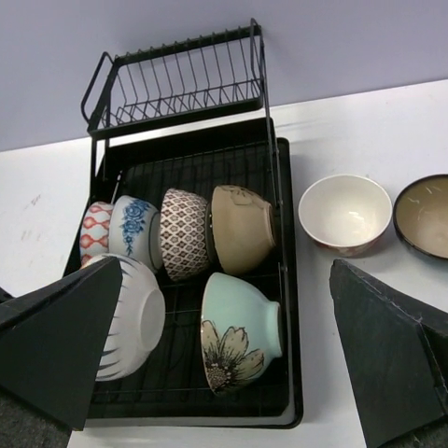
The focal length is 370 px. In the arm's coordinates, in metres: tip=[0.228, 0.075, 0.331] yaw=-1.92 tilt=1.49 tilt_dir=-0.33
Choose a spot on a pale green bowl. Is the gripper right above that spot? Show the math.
Pale green bowl: at (240, 330)
Going straight down, the gripper lands at: (312, 403)
Gap right in the picture ≈ -0.044 m
Gap up in the picture ≈ 0.038 m
Picture right, in the arm's axes = (cos(yaw), sin(yaw)) = (cos(-1.92), sin(-1.92)) = (-0.342, -0.940)
Picture up, in the arm's axes = (-sin(yaw), cos(yaw)) = (0.940, -0.342)
Move = gap right × picture right + gap up × picture up = -0.044 × (-0.342, -0.940) + 0.038 × (0.940, -0.342) = (0.051, 0.028) m
New position = tip + move = (0.228, 0.075) + (0.051, 0.028) = (0.279, 0.103) m
Distance to move = √(0.051² + 0.028²) = 0.058 m
Lined up (within 0.02 m)? 0.058 ≥ 0.02, so no
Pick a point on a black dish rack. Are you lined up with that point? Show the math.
Black dish rack: at (167, 392)
Going straight down, the gripper lands at: (312, 403)
Gap right in the picture ≈ -0.162 m
Gap up in the picture ≈ 0.012 m
Picture right, in the arm's axes = (cos(yaw), sin(yaw)) = (cos(-1.92), sin(-1.92)) = (-0.342, -0.940)
Picture up, in the arm's axes = (-sin(yaw), cos(yaw)) = (0.940, -0.342)
Move = gap right × picture right + gap up × picture up = -0.162 × (-0.342, -0.940) + 0.012 × (0.940, -0.342) = (0.067, 0.148) m
New position = tip + move = (0.228, 0.075) + (0.067, 0.148) = (0.295, 0.223) m
Distance to move = √(0.067² + 0.148²) = 0.162 m
Lined up (within 0.02 m)? 0.162 ≥ 0.02, so no
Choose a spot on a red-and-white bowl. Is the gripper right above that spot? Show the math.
Red-and-white bowl: at (345, 210)
Going straight down, the gripper lands at: (312, 403)
Gap right in the picture ≈ 0.075 m
Gap up in the picture ≈ 0.241 m
Picture right, in the arm's axes = (cos(yaw), sin(yaw)) = (cos(-1.92), sin(-1.92)) = (-0.342, -0.940)
Picture up, in the arm's axes = (-sin(yaw), cos(yaw)) = (0.940, -0.342)
Move = gap right × picture right + gap up × picture up = 0.075 × (-0.342, -0.940) + 0.241 × (0.940, -0.342) = (0.201, -0.153) m
New position = tip + move = (0.228, 0.075) + (0.201, -0.153) = (0.429, -0.078) m
Distance to move = √(0.201² + (-0.153)²) = 0.253 m
Lined up (within 0.02 m)? 0.253 ≥ 0.02, so no
